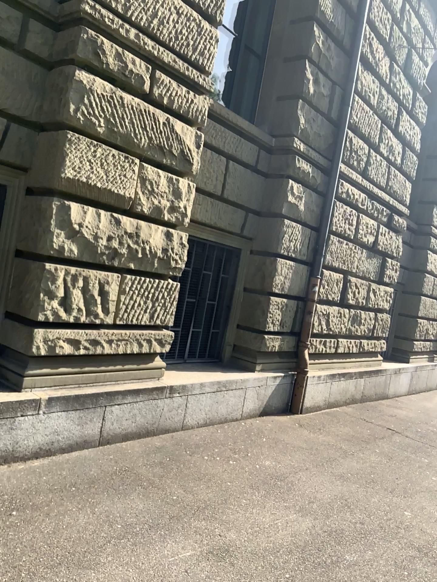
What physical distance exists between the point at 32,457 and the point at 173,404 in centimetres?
150

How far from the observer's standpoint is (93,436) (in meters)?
4.16

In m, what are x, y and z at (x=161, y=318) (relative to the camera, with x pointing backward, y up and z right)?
(-4.82, -0.33, -0.55)

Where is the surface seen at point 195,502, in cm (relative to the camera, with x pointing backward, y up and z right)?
(-354, -158, -16)

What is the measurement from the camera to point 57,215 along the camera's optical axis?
12.5 feet

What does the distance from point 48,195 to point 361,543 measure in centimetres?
351

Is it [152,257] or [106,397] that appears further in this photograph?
[152,257]

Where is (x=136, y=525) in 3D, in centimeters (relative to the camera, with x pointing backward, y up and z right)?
(-308, -152, -51)

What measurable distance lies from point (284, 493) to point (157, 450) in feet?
3.81

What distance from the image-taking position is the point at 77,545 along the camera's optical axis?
8.98 ft

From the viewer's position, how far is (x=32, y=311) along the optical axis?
3900mm

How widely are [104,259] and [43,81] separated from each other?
1.48 metres

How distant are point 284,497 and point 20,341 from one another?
248cm

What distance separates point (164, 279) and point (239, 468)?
1886 millimetres

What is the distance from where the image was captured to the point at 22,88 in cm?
378

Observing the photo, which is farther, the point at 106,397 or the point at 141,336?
the point at 141,336

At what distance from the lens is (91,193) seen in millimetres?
3955

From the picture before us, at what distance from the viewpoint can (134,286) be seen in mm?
4449

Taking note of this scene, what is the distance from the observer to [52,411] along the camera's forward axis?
381cm

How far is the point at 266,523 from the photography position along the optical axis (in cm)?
350
